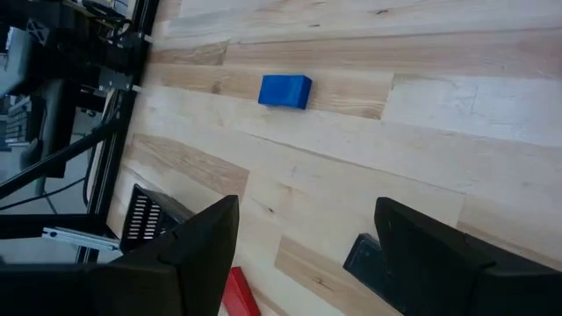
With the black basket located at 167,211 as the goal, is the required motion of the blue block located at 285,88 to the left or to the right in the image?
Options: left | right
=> left
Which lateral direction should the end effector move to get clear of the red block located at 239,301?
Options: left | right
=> right
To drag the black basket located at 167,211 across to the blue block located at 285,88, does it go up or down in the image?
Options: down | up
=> up
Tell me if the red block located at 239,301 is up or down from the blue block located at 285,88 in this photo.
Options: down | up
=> down
